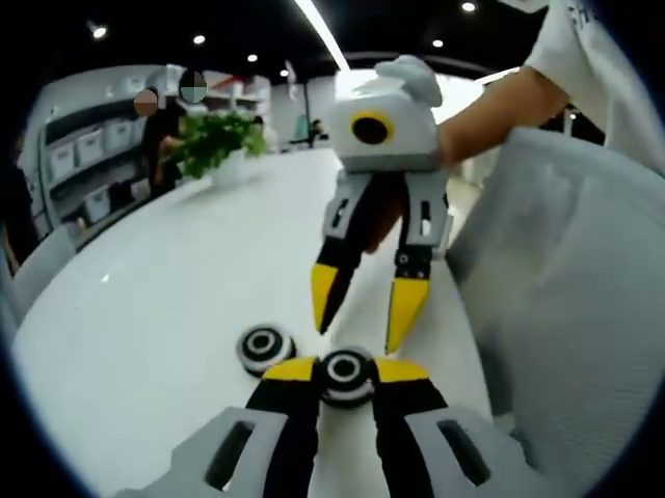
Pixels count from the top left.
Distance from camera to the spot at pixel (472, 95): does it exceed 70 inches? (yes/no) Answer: yes
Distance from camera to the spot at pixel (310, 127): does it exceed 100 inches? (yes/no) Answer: no
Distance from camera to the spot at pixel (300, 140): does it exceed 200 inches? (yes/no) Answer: no
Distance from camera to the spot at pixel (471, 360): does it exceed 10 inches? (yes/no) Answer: no
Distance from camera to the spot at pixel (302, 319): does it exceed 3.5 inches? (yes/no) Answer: yes
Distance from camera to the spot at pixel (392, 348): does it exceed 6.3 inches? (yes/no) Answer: no
